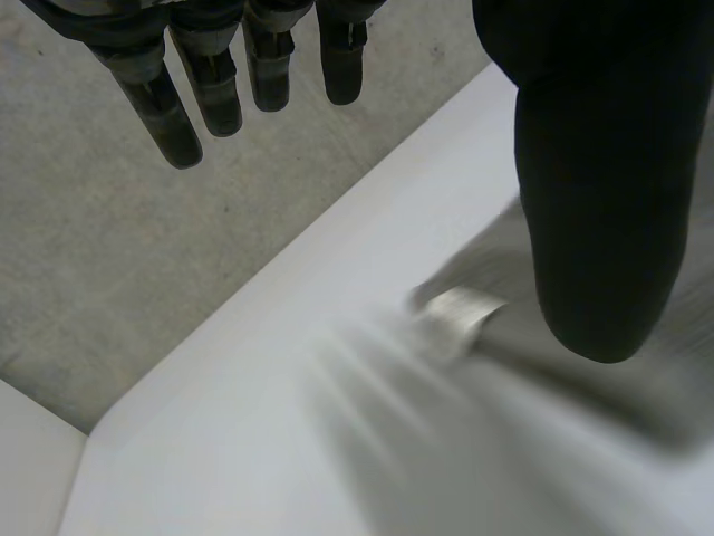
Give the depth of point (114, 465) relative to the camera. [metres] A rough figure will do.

~0.47 metres

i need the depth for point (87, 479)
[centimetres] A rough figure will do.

~49 centimetres

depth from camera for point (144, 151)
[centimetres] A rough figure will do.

~57 centimetres

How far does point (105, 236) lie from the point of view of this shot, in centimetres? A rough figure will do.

~58 centimetres

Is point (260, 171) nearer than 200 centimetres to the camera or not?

yes

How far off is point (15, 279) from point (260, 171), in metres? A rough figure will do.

~0.34 metres

